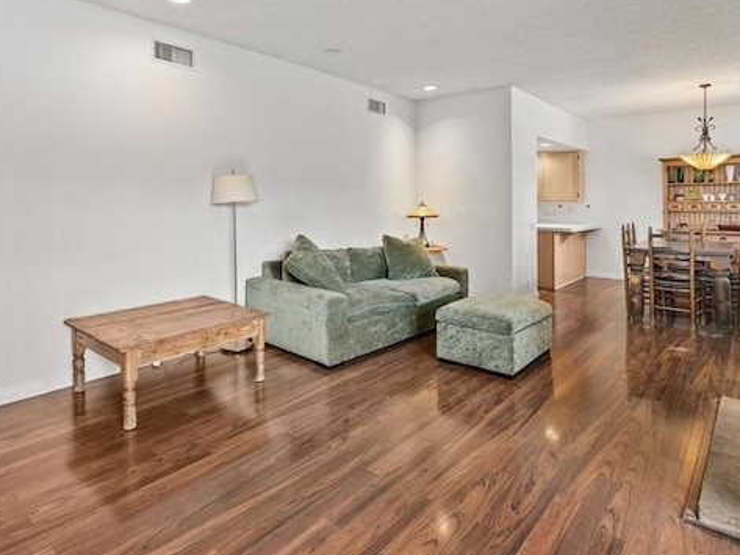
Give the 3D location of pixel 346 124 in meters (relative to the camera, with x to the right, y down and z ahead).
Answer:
(-0.28, -1.75, 5.95)

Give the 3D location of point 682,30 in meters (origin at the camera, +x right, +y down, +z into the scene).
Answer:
(2.60, -2.06, 4.61)

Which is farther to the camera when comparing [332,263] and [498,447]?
[332,263]

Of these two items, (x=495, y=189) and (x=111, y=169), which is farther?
(x=495, y=189)

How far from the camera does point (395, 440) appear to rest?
2901 mm

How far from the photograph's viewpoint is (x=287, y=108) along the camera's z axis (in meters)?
5.20

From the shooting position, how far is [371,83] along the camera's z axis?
608 cm

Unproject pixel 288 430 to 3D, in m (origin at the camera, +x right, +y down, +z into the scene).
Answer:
(-0.48, 0.90, 2.99)

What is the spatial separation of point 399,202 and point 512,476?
4.78 meters

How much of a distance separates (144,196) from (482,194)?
4119 millimetres

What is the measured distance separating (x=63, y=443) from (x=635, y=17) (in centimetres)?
502

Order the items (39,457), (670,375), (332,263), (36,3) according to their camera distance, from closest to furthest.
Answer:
(39,457)
(36,3)
(670,375)
(332,263)

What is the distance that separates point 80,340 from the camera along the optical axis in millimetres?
3416

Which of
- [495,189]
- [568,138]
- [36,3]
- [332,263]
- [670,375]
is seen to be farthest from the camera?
[568,138]

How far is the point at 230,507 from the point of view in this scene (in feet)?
7.24

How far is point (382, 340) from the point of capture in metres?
4.63

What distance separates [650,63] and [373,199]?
3.18 meters

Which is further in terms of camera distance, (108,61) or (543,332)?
(543,332)

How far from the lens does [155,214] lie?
13.4 ft

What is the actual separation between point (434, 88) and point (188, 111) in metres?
3.20

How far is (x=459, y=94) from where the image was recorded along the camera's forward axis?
6.67 m

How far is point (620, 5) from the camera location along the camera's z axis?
13.1 ft

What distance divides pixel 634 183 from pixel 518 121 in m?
3.42
